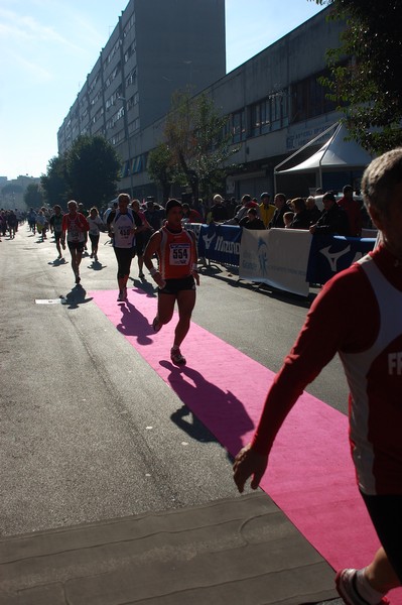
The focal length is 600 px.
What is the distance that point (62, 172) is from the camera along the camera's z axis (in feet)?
238

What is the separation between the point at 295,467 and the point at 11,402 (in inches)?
116

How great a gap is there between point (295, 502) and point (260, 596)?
3.12ft

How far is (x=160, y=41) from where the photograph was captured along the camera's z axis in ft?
224

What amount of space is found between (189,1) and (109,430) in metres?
72.8

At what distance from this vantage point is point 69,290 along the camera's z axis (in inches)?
532

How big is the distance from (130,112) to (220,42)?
1347 centimetres

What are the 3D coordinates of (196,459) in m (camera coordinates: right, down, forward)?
(-0.03, 1.15, 4.42)

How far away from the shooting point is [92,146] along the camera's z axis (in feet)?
221

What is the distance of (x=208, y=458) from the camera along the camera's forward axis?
14.6 ft

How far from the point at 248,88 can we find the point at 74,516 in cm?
3461

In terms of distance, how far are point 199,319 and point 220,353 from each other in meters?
2.35

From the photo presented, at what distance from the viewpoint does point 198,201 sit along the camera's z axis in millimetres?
27141

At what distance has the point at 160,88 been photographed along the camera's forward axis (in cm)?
6931

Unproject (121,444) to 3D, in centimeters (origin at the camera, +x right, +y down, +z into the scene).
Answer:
(-63, 111, 474)

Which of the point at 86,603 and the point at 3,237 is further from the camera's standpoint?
the point at 3,237

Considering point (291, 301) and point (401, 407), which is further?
point (291, 301)

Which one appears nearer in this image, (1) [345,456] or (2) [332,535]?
(2) [332,535]

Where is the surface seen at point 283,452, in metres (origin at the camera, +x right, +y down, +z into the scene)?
(0.62, 1.12, 4.53)

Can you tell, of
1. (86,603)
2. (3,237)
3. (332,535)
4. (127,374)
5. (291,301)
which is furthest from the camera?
(3,237)

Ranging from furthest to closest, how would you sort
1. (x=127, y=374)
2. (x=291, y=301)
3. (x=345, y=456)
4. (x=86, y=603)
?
(x=291, y=301), (x=127, y=374), (x=345, y=456), (x=86, y=603)

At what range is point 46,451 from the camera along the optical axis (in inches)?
182

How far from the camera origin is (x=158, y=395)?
5.97 m
